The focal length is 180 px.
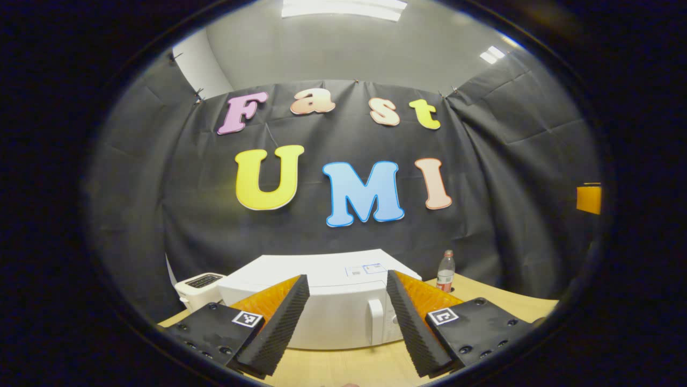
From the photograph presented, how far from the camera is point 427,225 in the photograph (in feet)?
2.463

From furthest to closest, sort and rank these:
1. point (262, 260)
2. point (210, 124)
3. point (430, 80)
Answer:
point (430, 80)
point (210, 124)
point (262, 260)

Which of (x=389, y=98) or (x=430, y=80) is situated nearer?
(x=389, y=98)

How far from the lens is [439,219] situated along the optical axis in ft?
2.500

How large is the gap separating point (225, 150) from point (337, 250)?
2.607 ft

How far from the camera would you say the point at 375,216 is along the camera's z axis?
2.437ft

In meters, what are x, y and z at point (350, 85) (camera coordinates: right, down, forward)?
(0.047, -0.858, 0.934)

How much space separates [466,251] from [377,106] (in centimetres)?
108.7

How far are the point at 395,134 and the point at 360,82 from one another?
0.550 m

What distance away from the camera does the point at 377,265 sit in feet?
1.260

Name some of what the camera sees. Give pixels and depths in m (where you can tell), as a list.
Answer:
- small white toaster (198, 287)
- vertical handle (377, 321)
- white microwave oven (322, 300): 0.250 m

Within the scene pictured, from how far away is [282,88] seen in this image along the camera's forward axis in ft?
2.856

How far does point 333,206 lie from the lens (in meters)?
0.733

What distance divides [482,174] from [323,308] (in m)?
1.175

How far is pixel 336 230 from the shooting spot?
0.714 m

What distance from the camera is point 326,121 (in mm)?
830

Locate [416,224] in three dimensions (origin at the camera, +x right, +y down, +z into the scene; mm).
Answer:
(341, 150, 748)

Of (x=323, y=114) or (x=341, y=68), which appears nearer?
(x=323, y=114)
